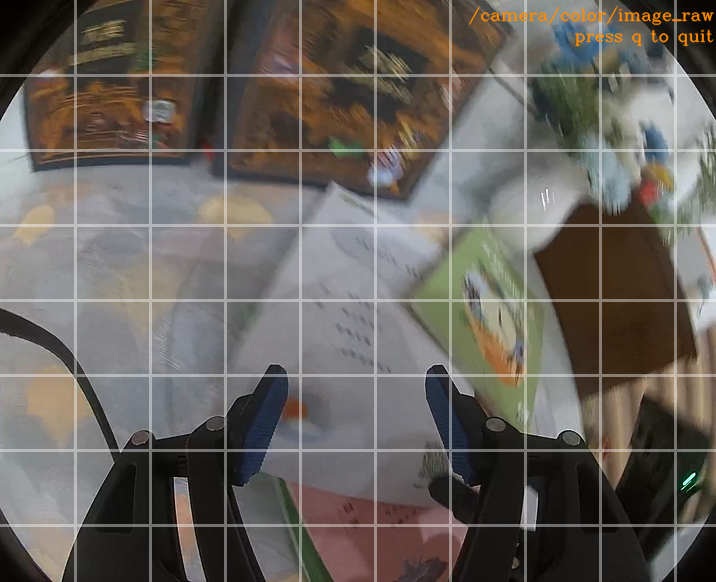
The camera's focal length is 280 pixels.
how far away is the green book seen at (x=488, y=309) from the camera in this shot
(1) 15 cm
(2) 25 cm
2
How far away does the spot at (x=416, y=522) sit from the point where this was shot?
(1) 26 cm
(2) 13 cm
2
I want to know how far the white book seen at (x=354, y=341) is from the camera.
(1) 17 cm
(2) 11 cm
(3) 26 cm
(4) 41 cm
1
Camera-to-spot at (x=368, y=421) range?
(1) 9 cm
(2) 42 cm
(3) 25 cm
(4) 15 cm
4
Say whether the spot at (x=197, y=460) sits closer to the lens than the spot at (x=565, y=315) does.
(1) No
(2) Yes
2
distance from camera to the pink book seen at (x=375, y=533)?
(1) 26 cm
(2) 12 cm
2
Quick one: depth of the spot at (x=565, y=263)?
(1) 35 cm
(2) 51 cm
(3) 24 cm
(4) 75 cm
1
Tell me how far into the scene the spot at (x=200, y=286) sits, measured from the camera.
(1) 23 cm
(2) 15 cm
2
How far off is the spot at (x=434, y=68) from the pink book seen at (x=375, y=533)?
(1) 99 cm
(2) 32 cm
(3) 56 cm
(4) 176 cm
2
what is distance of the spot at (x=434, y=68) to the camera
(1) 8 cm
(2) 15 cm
2
